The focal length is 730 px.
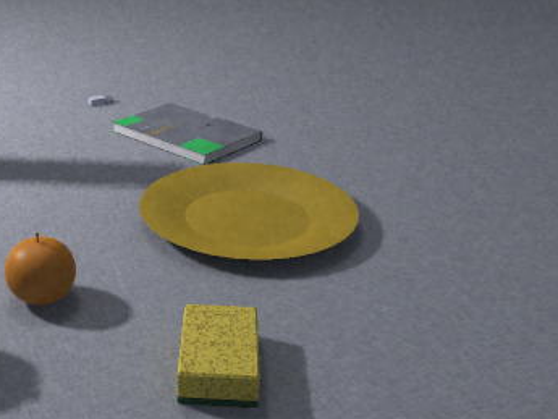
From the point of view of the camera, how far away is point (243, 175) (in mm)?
941

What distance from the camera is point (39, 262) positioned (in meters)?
0.64

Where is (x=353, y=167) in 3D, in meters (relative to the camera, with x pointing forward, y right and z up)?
(1.019, 0.098, 0.057)

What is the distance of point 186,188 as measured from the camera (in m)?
0.90

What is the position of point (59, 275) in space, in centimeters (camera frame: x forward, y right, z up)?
(64.4, -19.9, -6.0)

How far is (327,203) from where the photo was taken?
88.5cm

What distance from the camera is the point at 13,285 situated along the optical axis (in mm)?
640

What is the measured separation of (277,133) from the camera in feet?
3.68

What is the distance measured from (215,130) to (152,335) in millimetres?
490

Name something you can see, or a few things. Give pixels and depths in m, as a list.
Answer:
- plate [248, 211]: 0.869 m
- book [188, 133]: 1.056 m
- sponge [219, 356]: 0.574 m

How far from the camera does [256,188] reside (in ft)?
3.03

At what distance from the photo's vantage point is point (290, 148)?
1.07m
